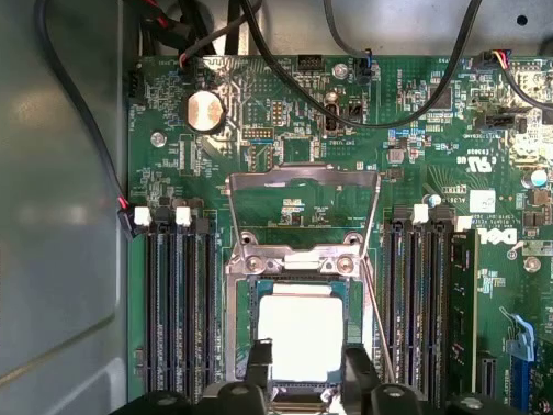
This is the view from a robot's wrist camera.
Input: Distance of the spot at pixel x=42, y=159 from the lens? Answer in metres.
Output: 0.152 metres
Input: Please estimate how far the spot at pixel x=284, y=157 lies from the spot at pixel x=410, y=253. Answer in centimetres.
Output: 8.1 centimetres
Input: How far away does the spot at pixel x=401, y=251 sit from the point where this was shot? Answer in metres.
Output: 0.221 metres
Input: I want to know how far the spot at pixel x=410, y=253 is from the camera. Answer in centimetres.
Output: 22.0 centimetres
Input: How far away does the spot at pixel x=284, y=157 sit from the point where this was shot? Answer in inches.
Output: 9.0 inches
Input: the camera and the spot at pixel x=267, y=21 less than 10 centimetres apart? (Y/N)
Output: N
